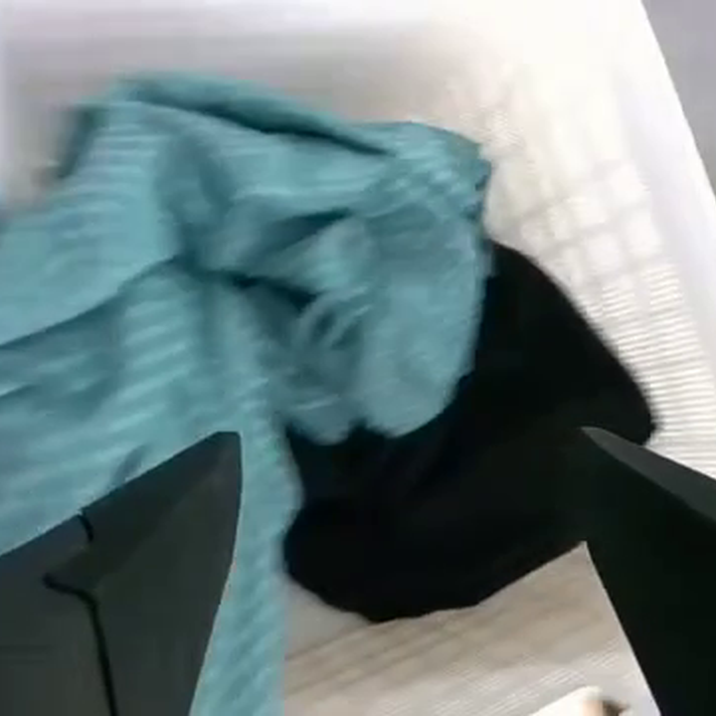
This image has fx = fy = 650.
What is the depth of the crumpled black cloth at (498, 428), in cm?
34.0
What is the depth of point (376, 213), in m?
0.31
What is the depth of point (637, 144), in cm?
32.6
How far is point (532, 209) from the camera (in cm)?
38.8
